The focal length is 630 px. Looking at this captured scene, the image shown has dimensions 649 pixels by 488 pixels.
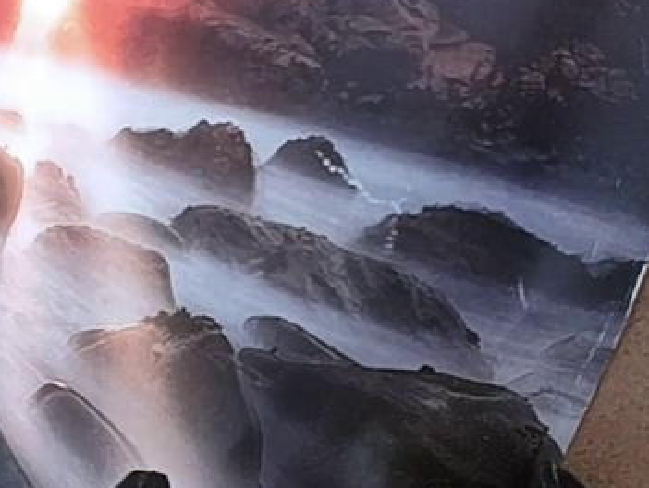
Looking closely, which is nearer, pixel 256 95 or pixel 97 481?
pixel 256 95

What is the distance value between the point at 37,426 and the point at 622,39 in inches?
6.18

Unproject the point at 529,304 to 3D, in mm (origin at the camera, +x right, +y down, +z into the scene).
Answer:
(34, 10, 100)

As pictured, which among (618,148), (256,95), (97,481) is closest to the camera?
(618,148)

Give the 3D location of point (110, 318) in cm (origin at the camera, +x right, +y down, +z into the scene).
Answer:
(-4.8, 1.7, 13.5)

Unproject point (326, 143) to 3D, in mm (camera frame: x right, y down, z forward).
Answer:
(0, -18, 113)

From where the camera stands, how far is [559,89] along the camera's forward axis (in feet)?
0.32

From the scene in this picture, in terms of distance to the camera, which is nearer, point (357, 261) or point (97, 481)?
point (357, 261)

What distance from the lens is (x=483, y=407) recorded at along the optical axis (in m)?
0.10

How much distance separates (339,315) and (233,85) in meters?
0.05

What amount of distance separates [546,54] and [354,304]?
54mm

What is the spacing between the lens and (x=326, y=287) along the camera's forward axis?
11.4cm

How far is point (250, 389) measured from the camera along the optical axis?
0.12 meters

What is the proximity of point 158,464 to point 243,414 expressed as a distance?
0.03 metres

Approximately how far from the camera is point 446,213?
0.10m

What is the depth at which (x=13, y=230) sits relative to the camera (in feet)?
0.49

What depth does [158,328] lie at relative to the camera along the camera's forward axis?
0.424 feet

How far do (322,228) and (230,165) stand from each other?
0.91 inches

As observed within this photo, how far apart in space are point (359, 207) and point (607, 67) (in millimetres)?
49

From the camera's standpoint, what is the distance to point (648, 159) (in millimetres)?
92

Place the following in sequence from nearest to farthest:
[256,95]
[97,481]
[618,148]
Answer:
[618,148], [256,95], [97,481]

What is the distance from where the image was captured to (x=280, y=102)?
117 mm
